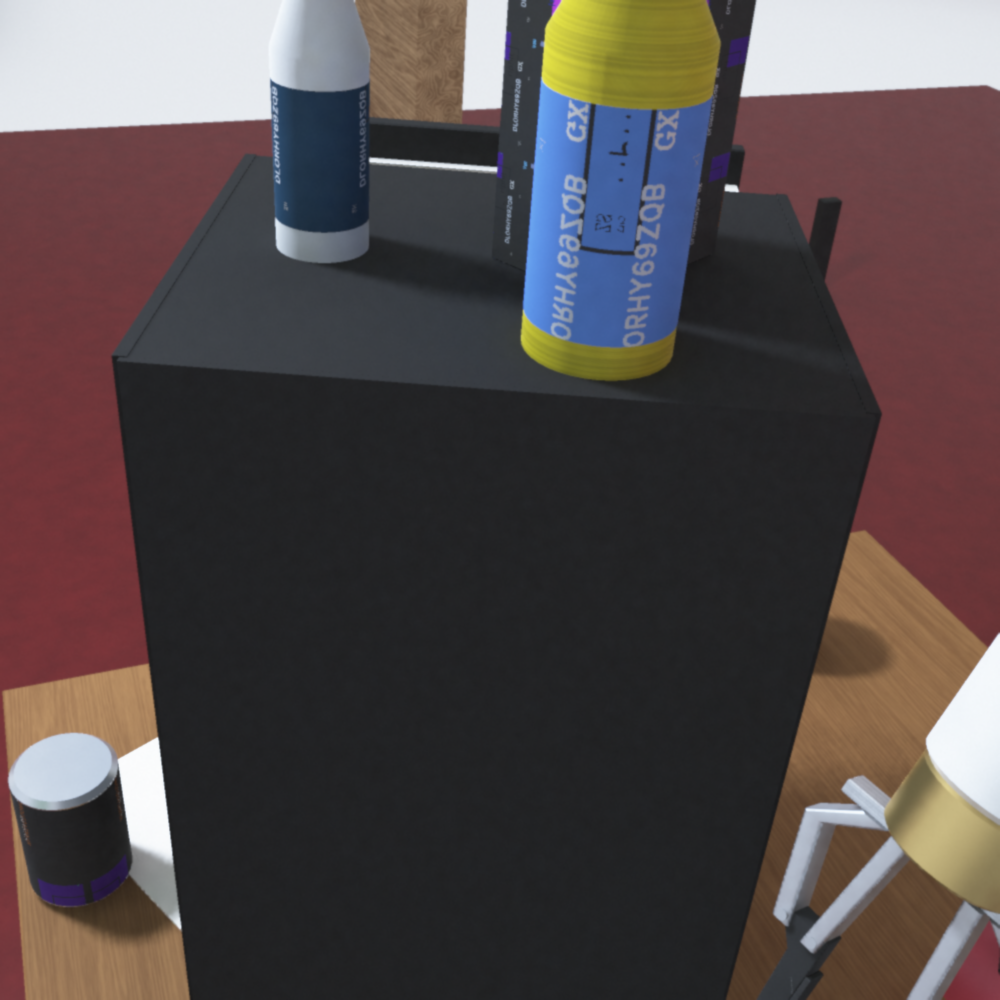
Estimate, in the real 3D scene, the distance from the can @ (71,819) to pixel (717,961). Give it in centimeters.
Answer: About 45.3 centimetres
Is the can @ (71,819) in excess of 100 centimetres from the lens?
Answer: No
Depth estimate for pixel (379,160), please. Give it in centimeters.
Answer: About 81.0 centimetres
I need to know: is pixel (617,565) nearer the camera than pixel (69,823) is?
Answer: Yes
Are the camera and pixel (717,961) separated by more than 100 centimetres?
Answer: No
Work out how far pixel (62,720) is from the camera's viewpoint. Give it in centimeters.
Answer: About 107.5 centimetres
